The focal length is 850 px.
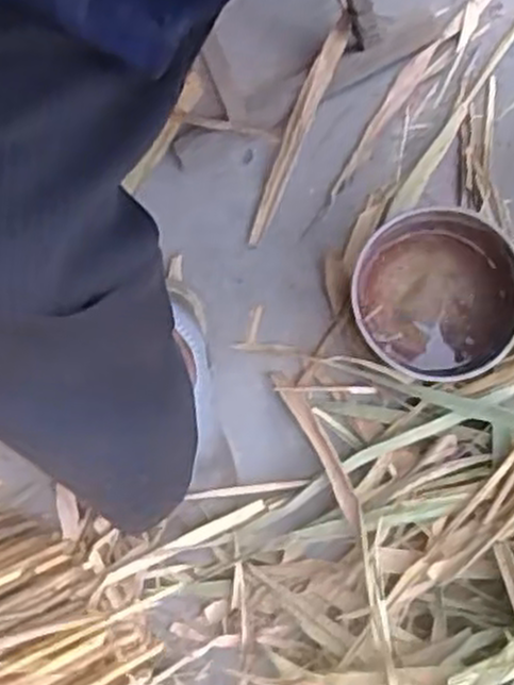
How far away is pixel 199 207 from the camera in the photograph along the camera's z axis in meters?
0.873

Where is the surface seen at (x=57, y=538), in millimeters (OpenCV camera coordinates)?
(-174, 174, 757)

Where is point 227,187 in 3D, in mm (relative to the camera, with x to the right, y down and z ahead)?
(-29, -157, 878)

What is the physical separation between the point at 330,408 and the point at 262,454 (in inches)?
3.23

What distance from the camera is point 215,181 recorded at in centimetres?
87.7

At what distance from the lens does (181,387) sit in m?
0.704

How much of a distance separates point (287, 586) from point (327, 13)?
57.1cm

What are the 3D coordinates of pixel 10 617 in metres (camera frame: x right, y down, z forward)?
(-0.199, 0.224, 0.697)

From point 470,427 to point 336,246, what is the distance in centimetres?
22.5

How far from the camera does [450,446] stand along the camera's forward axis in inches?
31.76

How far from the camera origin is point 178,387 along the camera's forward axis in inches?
27.53

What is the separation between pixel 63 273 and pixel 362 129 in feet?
1.761

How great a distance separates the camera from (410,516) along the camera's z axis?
0.764 metres

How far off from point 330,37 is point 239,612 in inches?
22.49

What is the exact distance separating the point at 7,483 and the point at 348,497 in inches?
12.42

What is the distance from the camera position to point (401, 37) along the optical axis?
0.873 m

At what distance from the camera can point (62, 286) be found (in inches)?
16.45

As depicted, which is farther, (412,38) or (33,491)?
(412,38)

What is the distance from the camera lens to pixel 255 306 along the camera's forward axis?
0.866 m
